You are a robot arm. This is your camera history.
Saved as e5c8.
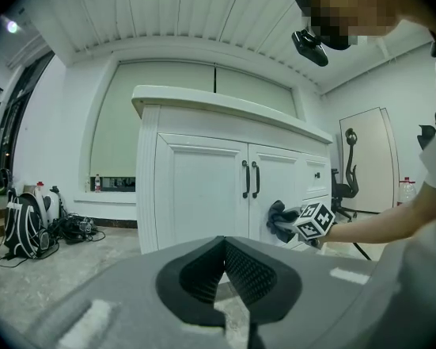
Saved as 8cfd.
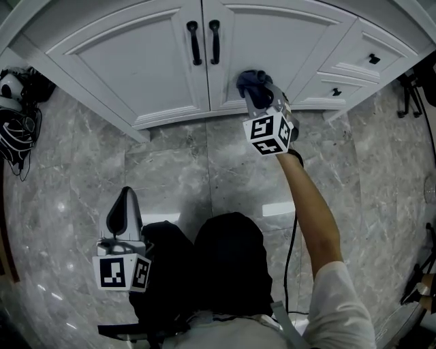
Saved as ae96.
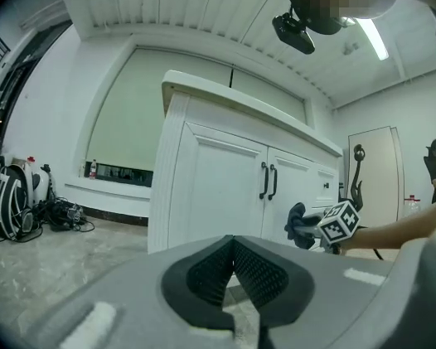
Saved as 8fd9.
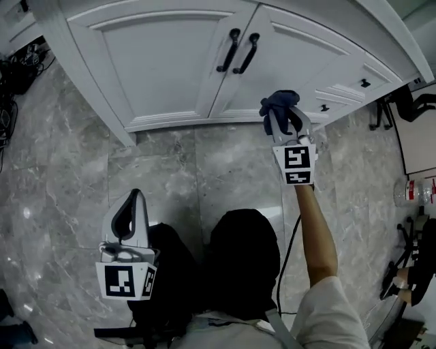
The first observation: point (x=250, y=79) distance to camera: 182 cm
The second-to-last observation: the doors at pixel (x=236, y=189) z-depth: 36 cm
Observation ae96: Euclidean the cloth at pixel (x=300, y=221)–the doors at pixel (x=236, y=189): 24 cm
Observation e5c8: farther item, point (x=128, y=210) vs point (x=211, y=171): point (x=128, y=210)
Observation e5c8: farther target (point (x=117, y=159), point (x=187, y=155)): point (x=117, y=159)
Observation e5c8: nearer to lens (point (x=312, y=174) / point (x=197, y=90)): point (x=197, y=90)
